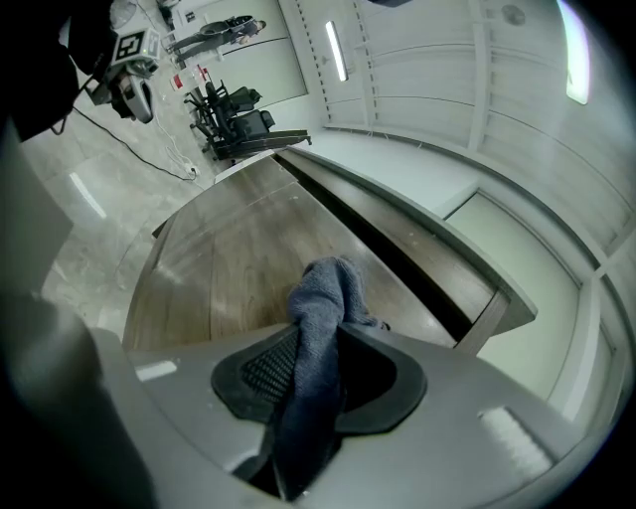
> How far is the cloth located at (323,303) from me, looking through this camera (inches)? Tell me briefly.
Roughly 3.8 inches from the viewpoint.
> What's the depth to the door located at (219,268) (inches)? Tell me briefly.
Maybe 7.5 inches.
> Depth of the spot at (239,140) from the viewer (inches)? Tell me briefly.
63.4 inches.
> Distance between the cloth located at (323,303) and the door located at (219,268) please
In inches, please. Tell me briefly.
It's about 7.0 inches.
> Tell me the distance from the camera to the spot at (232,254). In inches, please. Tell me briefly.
The spot at (232,254) sits about 8.0 inches away.
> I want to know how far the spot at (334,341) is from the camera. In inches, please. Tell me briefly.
The depth is 3.6 inches.
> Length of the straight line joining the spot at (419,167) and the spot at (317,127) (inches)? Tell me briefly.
125.0 inches
